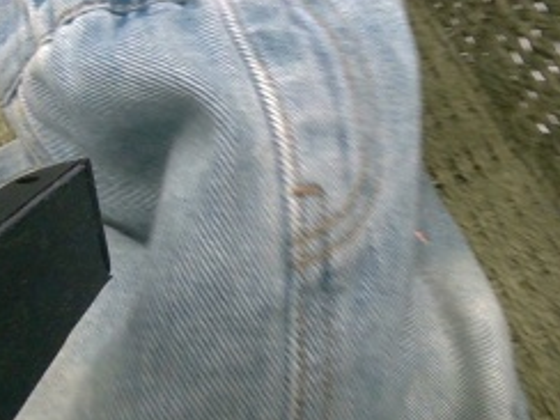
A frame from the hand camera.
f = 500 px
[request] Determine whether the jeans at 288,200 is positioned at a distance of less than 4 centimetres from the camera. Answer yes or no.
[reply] no
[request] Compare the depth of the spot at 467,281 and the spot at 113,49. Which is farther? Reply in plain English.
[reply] My answer is the spot at 467,281.
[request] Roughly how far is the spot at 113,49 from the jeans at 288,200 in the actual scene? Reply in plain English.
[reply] They're about 5.5 centimetres apart.
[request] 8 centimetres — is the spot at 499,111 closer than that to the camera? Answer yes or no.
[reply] no
